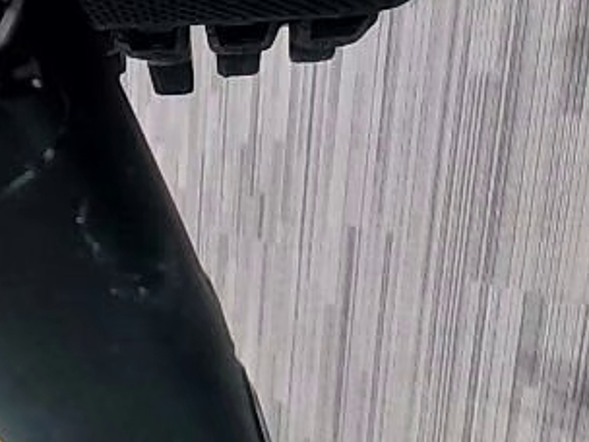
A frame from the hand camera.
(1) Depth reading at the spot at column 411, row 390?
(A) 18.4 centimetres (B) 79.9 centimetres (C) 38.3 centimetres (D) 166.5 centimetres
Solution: (B) 79.9 centimetres
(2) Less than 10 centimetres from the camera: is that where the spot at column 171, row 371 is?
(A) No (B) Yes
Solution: (B) Yes
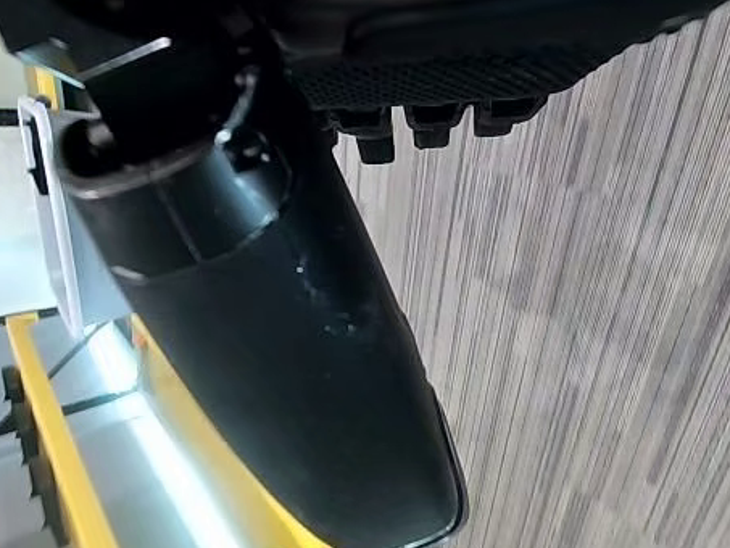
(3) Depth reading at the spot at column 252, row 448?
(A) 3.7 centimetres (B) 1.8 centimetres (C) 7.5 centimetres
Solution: (C) 7.5 centimetres
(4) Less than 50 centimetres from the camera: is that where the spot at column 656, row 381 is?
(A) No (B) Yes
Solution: (A) No
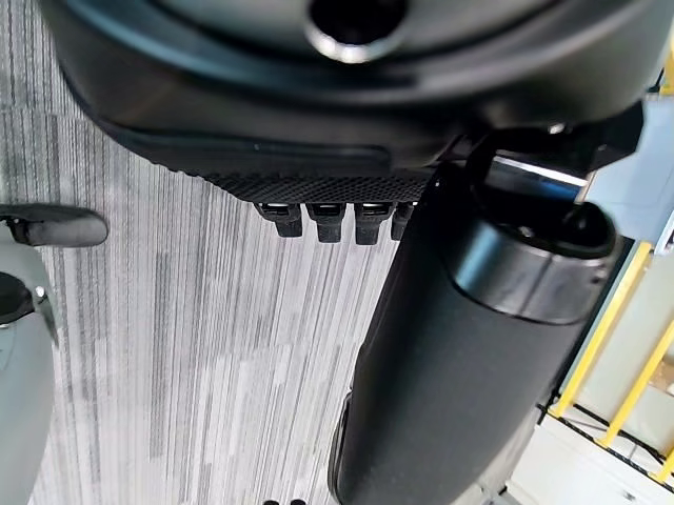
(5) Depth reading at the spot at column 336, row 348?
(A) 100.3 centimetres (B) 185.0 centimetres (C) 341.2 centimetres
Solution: (A) 100.3 centimetres
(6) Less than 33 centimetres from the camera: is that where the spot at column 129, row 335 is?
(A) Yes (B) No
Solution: (B) No
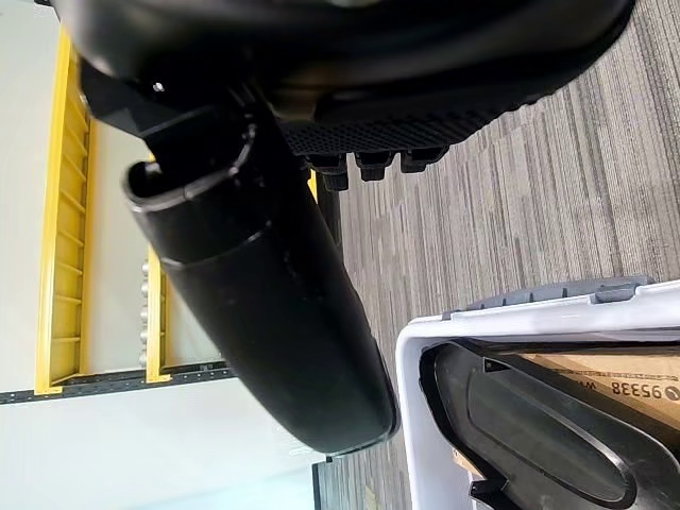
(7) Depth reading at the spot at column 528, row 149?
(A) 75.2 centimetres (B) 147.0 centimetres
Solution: (A) 75.2 centimetres
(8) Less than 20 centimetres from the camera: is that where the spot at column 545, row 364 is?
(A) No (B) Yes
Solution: (A) No
